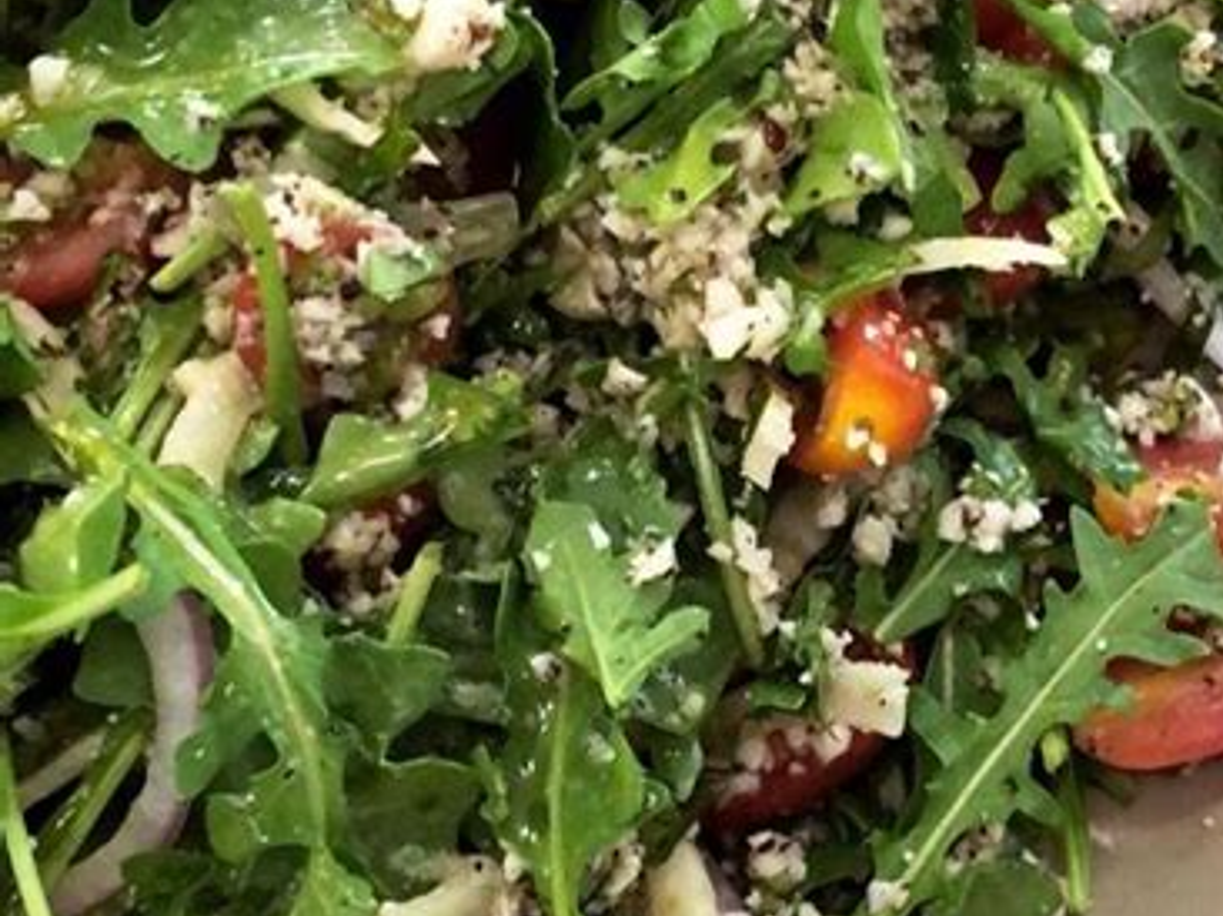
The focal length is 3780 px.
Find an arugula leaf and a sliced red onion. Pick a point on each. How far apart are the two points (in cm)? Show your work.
Arugula leaf: at (563, 847), depth ≈ 34.7 cm
Sliced red onion: at (172, 733), depth ≈ 34.8 cm
Difference across the image ≈ 3.8 cm
Depth difference = 34.8 - 34.7 = 0.1 cm
Distance = √(difference across the image² + depth difference²) = √(3.8² + 0.1²) = 3.8 cm
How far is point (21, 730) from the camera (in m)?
0.35
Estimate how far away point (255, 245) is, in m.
0.34
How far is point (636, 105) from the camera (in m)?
0.35
